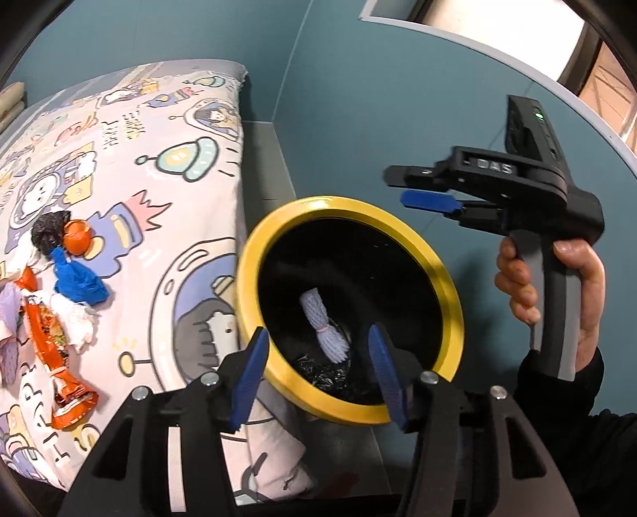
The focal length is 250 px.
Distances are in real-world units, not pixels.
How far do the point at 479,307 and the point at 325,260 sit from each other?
0.273 meters

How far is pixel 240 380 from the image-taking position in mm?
78

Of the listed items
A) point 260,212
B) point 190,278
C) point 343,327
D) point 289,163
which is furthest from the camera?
point 289,163

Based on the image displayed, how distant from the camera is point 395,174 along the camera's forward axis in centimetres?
18.3

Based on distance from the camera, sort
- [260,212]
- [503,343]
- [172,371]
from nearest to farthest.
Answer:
[172,371], [503,343], [260,212]

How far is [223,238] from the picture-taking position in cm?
31.8

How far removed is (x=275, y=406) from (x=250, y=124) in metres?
1.731

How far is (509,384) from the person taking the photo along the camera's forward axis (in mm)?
266

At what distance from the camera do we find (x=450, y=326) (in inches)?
10.41

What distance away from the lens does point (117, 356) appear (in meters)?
0.178

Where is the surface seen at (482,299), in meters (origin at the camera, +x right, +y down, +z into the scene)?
(0.273, 0.065, 0.338)

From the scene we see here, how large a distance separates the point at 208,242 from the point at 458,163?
0.294 m

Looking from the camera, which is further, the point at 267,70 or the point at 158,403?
the point at 267,70

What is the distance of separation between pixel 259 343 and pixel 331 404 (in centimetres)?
10.7

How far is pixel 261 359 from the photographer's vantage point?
0.333ft

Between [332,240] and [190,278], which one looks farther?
[332,240]

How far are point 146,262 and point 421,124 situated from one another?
549mm

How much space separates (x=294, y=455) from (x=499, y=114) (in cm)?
56.1

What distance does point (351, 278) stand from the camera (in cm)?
41.3

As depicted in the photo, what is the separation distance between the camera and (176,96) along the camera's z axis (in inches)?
21.50

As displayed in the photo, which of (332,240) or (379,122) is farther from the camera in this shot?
(379,122)

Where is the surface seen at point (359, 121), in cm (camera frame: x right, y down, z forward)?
(12.1, -40.4, 63.4)

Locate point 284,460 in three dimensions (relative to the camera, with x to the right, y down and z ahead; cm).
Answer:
(-3.7, 21.8, 19.7)
